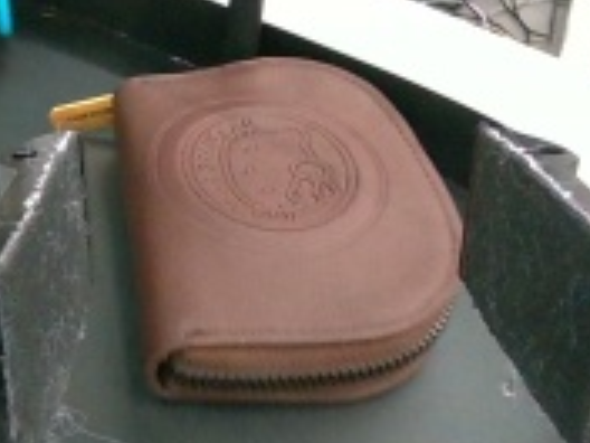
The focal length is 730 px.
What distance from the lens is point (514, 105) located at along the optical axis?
302 millimetres

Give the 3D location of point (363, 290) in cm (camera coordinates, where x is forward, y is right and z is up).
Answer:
(17.4, 1.6, -1.6)

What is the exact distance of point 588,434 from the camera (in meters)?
0.087

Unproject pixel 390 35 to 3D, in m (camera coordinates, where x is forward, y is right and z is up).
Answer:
(0.344, 0.043, 0.086)

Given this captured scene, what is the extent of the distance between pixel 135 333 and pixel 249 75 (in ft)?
0.290

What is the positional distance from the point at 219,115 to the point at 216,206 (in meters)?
0.037

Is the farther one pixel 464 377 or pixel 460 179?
pixel 460 179

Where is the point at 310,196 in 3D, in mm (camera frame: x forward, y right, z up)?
(193, 3, 7)

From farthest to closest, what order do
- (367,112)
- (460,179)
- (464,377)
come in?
(460,179), (367,112), (464,377)

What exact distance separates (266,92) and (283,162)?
0.032 meters

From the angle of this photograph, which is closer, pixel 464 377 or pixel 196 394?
pixel 196 394

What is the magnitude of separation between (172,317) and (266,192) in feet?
0.146

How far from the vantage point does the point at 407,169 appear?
20.5 cm

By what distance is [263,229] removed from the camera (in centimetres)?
18.3

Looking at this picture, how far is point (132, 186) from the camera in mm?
192

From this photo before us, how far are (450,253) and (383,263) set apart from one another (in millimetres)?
18

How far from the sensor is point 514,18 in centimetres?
163.4

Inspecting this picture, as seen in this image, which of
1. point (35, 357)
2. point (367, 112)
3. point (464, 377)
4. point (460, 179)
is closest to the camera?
point (35, 357)

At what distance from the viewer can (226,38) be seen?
23.9 cm

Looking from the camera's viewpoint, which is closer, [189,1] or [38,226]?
[38,226]

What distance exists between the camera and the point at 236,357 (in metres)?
0.163

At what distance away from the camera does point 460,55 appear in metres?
0.337

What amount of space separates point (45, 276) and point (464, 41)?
29.4cm
